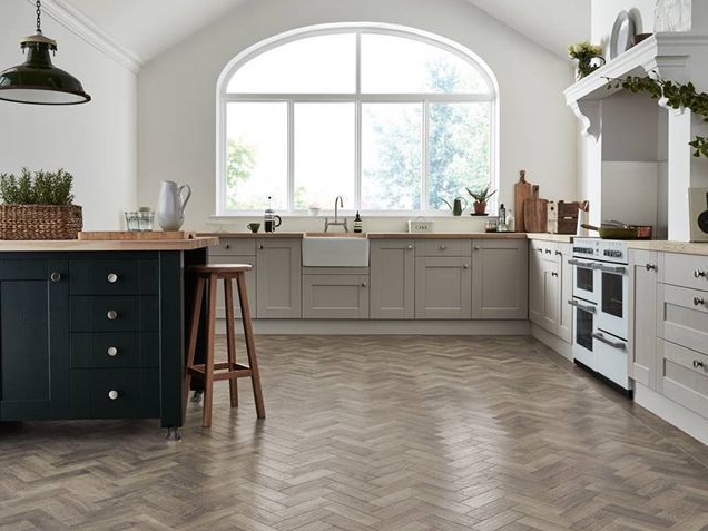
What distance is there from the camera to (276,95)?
24.2 feet

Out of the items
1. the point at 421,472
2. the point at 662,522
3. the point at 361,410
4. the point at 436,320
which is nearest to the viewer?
the point at 662,522

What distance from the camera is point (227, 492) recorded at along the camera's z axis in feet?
8.66

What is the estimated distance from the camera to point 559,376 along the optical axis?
4753 mm

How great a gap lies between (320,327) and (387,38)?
292 cm

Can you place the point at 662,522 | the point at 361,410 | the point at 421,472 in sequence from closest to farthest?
the point at 662,522 < the point at 421,472 < the point at 361,410

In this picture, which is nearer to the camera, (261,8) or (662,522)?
(662,522)

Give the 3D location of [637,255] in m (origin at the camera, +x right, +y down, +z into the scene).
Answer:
(1.48, -0.05, 3.96)

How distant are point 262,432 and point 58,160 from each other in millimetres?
2959

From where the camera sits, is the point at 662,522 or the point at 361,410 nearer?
the point at 662,522

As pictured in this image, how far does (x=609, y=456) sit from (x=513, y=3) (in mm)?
4724

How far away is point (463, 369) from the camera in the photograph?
5015mm

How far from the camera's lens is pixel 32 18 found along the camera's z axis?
16.2ft

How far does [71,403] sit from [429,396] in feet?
6.13

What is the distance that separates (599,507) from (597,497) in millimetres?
97

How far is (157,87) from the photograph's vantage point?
23.7ft

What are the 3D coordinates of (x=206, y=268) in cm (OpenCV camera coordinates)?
(-72, 2, 367)

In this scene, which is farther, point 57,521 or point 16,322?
point 16,322

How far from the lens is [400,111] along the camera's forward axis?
7.38m

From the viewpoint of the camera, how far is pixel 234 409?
3.87 meters

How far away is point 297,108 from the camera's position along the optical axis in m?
7.39

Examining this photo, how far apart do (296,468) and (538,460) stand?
0.96 metres

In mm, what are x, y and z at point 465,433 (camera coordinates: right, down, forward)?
(506, 760, 3419)
